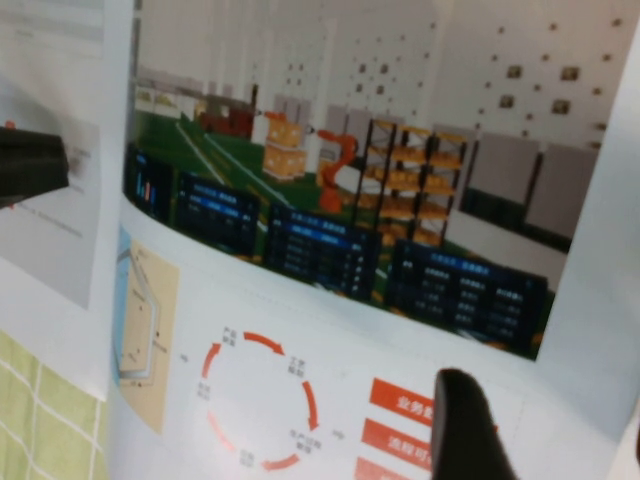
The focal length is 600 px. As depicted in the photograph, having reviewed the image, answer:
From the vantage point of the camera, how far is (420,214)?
13.6 centimetres

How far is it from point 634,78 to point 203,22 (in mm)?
108

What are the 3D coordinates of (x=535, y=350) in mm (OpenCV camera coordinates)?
(46, 21, 130)

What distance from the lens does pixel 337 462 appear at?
0.160m

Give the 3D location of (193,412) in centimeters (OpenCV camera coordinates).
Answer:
(-3.8, 4.9, 18.6)

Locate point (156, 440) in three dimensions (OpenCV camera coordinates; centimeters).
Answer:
(-5.3, 6.2, 20.1)

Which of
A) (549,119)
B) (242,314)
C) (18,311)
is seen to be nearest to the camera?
(549,119)

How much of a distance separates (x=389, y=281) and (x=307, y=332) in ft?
0.092

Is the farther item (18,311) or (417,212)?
(18,311)

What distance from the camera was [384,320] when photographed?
14.5 cm

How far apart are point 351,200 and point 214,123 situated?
0.047 m

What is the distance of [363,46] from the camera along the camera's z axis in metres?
0.137

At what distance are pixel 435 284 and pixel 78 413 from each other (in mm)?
234

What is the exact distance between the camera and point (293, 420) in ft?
0.540

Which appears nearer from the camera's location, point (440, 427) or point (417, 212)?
point (440, 427)

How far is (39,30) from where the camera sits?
0.271m

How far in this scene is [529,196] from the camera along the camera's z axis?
12.5cm

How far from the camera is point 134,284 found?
200mm

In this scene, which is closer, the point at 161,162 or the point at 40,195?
the point at 161,162

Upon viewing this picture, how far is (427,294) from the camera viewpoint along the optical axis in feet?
0.456

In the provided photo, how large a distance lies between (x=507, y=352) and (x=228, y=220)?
0.260ft

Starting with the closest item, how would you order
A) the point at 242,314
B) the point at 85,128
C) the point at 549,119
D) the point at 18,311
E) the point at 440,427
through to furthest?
the point at 440,427, the point at 549,119, the point at 242,314, the point at 85,128, the point at 18,311

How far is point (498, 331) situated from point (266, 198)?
6.6cm
